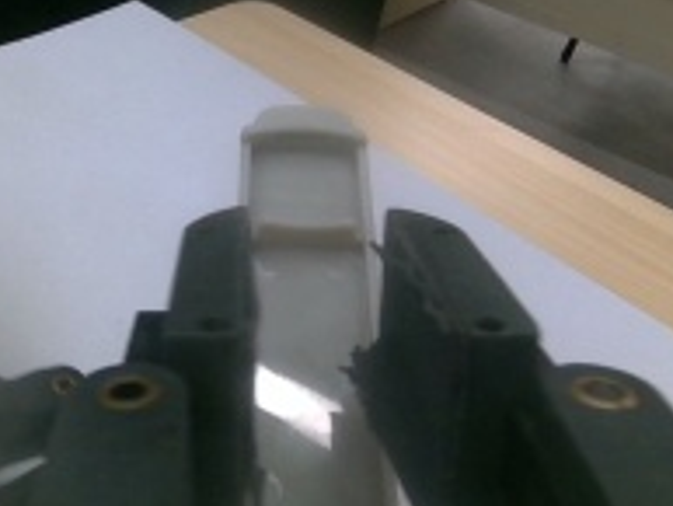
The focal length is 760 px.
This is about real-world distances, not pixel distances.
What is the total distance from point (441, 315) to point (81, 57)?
0.389 m

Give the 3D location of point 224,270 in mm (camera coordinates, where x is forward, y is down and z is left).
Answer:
(91, 2, 14)

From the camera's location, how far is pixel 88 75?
1.327 ft

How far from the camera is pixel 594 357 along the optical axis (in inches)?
11.41

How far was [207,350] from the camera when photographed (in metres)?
0.076

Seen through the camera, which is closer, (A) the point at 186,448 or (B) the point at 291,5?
(A) the point at 186,448

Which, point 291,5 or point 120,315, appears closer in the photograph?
point 120,315

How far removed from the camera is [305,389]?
0.420ft

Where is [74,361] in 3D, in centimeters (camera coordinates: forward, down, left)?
(26.3, 3.9, 9.3)

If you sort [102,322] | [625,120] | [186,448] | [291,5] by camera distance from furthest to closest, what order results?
1. [625,120]
2. [291,5]
3. [102,322]
4. [186,448]

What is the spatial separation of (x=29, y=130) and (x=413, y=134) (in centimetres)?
20.5

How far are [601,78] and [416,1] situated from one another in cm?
50.2

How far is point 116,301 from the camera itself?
0.285 metres

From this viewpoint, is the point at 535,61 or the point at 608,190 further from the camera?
the point at 535,61

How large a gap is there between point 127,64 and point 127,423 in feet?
1.265

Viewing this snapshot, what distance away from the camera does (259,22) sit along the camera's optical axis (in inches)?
20.27

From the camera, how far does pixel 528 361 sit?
0.079 metres

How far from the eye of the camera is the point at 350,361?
133mm

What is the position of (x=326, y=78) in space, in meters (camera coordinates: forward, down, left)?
(0.464, -0.107, 0.007)

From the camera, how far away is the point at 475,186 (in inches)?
15.63

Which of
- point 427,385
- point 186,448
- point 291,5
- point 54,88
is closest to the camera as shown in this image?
point 186,448

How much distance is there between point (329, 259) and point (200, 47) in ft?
1.041

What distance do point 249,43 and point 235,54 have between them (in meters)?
0.018
